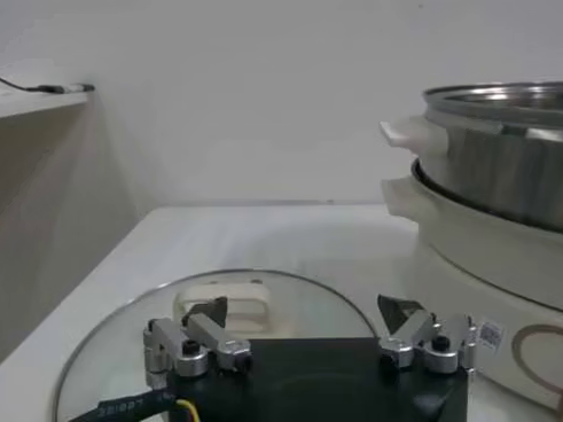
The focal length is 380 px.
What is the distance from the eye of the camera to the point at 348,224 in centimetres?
60.4

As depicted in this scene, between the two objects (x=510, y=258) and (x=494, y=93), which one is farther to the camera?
(x=494, y=93)

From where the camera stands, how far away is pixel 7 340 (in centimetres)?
85.1

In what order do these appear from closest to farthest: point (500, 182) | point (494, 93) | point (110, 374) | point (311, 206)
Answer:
point (500, 182)
point (110, 374)
point (494, 93)
point (311, 206)

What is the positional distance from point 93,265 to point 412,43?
2.370 feet

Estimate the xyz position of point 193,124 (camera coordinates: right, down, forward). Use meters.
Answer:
(-0.153, -0.150, 0.656)

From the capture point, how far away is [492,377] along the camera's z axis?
295 mm

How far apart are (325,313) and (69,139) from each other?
1.852 ft

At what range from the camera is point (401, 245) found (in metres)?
0.53

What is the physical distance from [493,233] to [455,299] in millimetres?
73

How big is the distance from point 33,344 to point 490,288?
0.42 metres

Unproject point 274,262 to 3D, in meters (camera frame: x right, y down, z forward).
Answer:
(-0.009, 0.068, 0.502)

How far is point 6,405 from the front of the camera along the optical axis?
0.997 ft

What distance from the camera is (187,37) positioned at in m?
0.61

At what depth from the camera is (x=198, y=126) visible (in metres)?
0.66

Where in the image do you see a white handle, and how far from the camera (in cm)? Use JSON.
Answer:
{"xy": [245, 292], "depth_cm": 32.9}

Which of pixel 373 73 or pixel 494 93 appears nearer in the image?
pixel 494 93

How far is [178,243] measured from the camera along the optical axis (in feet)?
1.84
